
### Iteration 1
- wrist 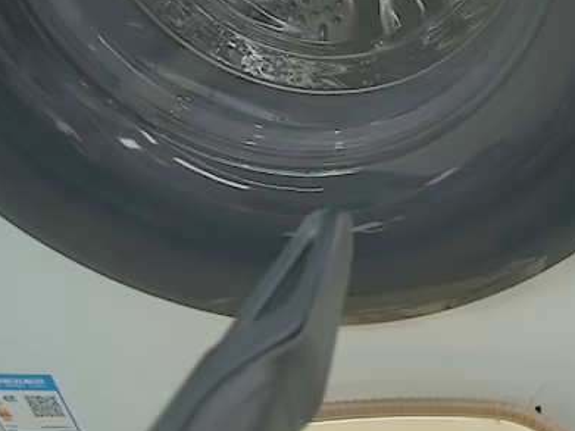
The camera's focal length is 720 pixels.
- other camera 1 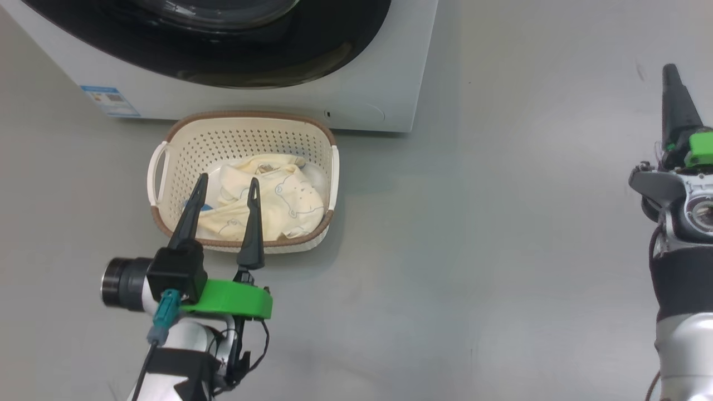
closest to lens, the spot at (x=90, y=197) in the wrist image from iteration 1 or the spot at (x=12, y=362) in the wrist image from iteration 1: the spot at (x=90, y=197) in the wrist image from iteration 1
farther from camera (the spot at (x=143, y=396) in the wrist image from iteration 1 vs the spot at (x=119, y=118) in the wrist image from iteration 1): the spot at (x=143, y=396) in the wrist image from iteration 1

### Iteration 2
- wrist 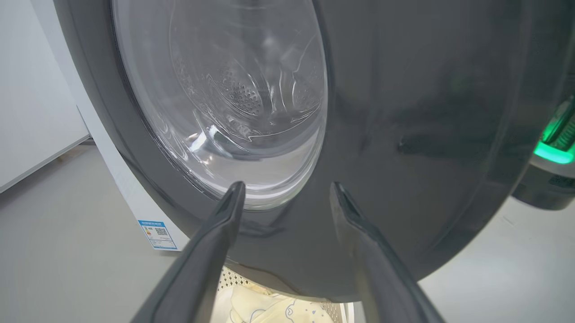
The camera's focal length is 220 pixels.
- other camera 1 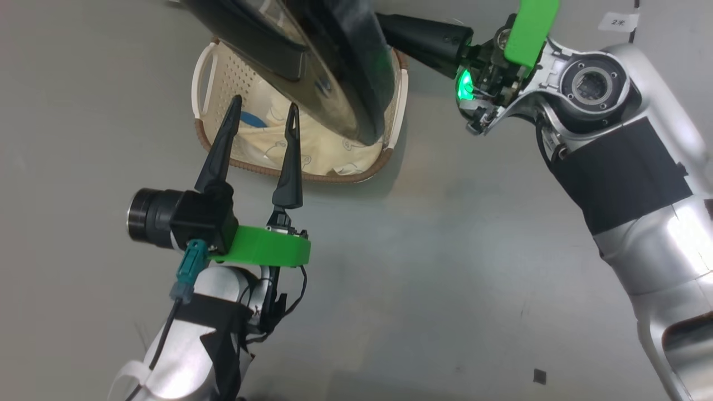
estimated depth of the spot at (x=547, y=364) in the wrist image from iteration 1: 50.7 centimeters
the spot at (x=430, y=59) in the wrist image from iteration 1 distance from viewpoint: 42.0 centimeters
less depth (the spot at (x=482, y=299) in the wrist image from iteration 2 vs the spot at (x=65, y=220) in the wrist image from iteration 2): the spot at (x=482, y=299) in the wrist image from iteration 2
